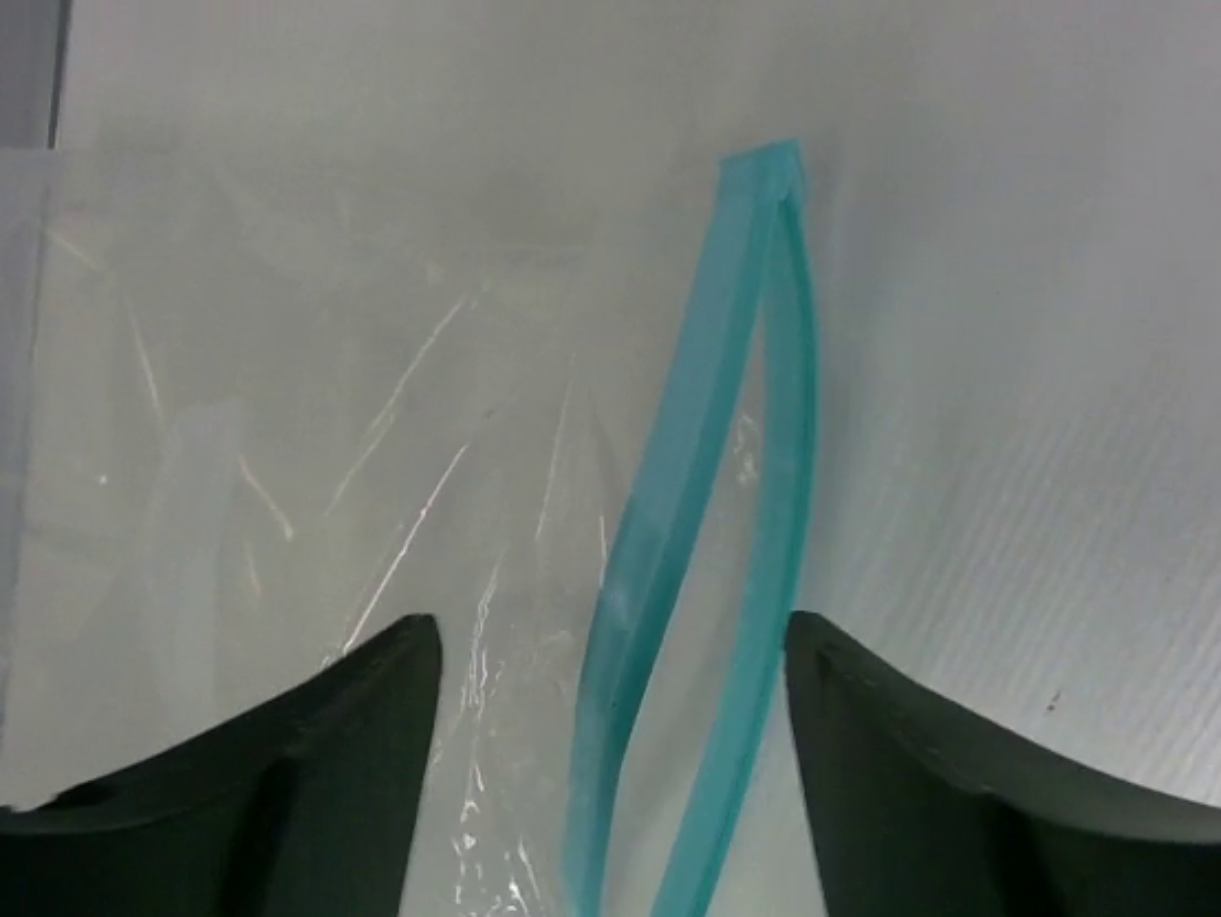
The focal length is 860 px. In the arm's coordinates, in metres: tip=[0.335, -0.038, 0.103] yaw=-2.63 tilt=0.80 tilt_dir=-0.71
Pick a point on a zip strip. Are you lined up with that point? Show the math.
Zip strip: pixel (710, 393)
Spot straight below the gripper: (721, 557)
Error right in the image ≈ -0.002 m
Error up in the image ≈ 0.043 m
Image right, in the arm's axes = (cos(yaw), sin(yaw)) = (cos(-2.63), sin(-2.63)) = (-0.872, -0.490)
Image up, in the arm's axes = (-sin(yaw), cos(yaw)) = (0.490, -0.872)
Move = error right · image right + error up · image up = -0.002 · (-0.872, -0.490) + 0.043 · (0.490, -0.872) = (0.023, -0.037) m
New position = tip + move = (0.335, -0.038) + (0.023, -0.037) = (0.358, -0.075) m
Distance to move = √(0.023² + (-0.037)²) = 0.044 m
Lined up (within 0.02 m)? 0.044 ≥ 0.02, so no
